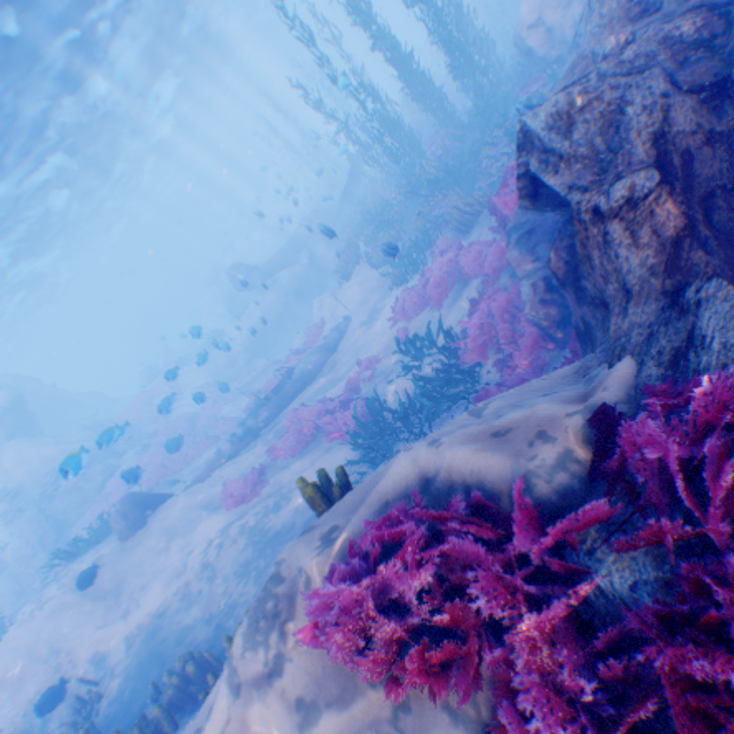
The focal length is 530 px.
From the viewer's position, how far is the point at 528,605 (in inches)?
126

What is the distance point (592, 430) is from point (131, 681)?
1192 centimetres

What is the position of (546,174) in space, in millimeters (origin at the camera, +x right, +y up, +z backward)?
(1826, 1921, -5327)

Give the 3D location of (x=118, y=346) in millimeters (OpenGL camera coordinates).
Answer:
(-31682, 2367, -71078)

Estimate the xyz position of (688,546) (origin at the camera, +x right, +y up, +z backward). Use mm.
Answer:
(1812, -1011, -2786)

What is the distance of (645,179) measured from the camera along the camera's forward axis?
4.47 m

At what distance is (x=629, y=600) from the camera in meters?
2.86

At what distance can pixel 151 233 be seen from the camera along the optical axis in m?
72.6

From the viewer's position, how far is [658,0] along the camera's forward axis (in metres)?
6.26

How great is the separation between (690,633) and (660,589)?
315 millimetres

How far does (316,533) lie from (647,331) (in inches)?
134

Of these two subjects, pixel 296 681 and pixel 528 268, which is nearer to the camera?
pixel 296 681

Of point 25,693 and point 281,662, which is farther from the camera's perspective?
point 25,693

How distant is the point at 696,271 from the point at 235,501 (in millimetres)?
12263

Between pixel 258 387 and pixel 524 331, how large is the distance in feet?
46.2

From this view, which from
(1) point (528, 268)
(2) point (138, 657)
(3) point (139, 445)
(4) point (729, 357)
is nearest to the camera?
(4) point (729, 357)

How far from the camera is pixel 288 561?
4.70 metres

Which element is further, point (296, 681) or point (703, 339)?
point (296, 681)

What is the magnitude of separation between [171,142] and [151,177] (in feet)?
19.3

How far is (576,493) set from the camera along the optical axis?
11.9 ft

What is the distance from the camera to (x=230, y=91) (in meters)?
60.0

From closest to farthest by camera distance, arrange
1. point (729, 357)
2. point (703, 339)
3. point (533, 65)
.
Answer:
point (729, 357)
point (703, 339)
point (533, 65)

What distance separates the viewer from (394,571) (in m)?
3.46
